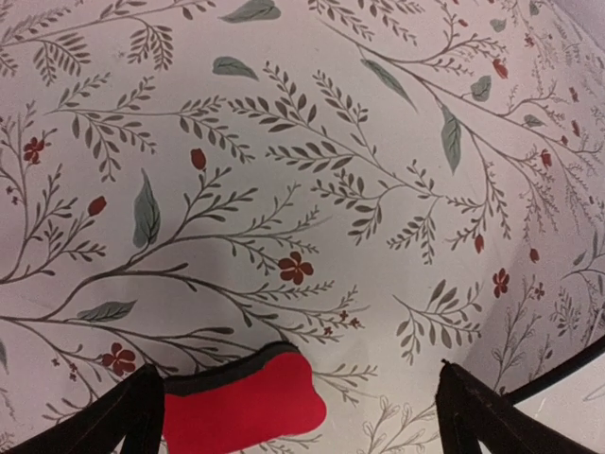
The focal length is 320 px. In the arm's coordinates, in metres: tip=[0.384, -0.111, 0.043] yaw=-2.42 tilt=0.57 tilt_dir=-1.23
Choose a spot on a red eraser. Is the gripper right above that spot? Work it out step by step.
Red eraser: at (271, 404)
Where the gripper would land: (285, 359)
Gap right in the picture ≈ -0.007 m
Gap up in the picture ≈ -0.018 m
Picture right, in the arm's axes = (cos(yaw), sin(yaw)) = (cos(-2.42), sin(-2.42)) = (-0.751, -0.661)
Picture up, in the arm's axes = (-sin(yaw), cos(yaw)) = (0.661, -0.751)
Move = gap right × picture right + gap up × picture up = -0.007 × (-0.751, -0.661) + (-0.018) × (0.661, -0.751) = (-0.007, 0.018) m
New position = tip + move = (0.384, -0.111) + (-0.007, 0.018) = (0.377, -0.093) m
Distance to move = √((-0.007)² + 0.018²) = 0.019 m
Lined up (within 0.02 m)? 0.019 < 0.02, so yes
